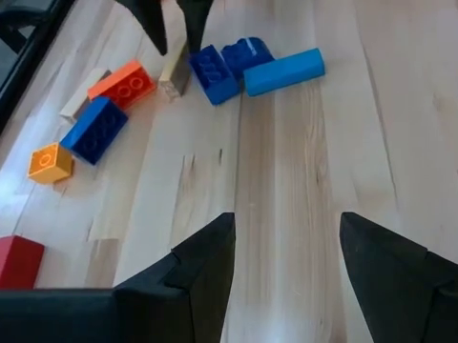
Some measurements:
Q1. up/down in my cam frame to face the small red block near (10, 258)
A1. Down

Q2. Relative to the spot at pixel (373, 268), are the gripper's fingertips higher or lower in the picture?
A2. Higher

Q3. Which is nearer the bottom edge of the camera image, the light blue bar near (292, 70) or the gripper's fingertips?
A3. The gripper's fingertips

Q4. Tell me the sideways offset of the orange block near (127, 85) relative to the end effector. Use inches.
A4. 6.1 inches to the left

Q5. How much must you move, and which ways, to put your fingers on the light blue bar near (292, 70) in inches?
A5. 0.8 inches to the right / 1.9 inches up / 8.2 inches forward

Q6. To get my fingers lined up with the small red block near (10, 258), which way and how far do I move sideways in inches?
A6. 8.4 inches to the left

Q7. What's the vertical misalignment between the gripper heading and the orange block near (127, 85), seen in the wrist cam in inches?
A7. 1.3 inches up

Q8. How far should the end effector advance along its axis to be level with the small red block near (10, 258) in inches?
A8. About 4.5 inches

